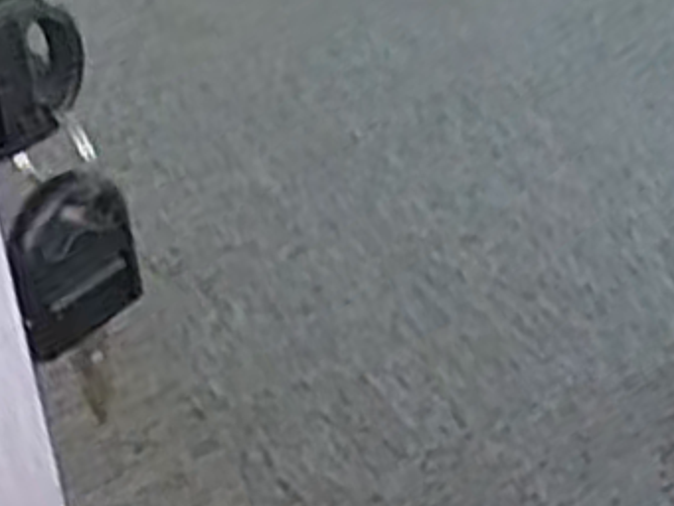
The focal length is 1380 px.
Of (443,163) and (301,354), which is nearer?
(301,354)

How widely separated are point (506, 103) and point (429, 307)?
0.289 metres

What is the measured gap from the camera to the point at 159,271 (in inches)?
40.47

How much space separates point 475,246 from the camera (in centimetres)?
103.7

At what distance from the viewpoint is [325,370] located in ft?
3.056

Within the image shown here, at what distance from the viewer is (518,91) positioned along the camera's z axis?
121.5cm

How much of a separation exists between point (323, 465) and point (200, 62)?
543 mm

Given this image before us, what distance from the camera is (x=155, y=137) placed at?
3.898 feet

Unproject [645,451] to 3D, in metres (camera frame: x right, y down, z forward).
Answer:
(0.195, 0.125, 0.854)

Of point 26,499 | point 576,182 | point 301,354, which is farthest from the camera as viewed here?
point 576,182

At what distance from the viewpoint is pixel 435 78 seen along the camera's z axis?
1238 millimetres

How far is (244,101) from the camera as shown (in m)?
1.225

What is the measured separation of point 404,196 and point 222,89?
0.235 meters

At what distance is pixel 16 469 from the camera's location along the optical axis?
195mm

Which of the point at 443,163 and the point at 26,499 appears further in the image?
the point at 443,163

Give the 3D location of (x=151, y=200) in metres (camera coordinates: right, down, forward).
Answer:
(-0.144, -0.040, 1.101)

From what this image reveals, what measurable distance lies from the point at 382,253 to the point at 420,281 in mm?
43

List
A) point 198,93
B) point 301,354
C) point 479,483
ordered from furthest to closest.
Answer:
1. point 198,93
2. point 301,354
3. point 479,483

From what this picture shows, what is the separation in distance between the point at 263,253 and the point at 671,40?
49.3 centimetres

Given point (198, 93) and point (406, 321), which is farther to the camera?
point (198, 93)

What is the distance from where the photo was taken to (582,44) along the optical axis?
1278 millimetres

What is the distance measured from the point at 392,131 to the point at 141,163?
0.208 m

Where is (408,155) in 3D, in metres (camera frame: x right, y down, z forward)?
(0.059, -0.080, 1.144)
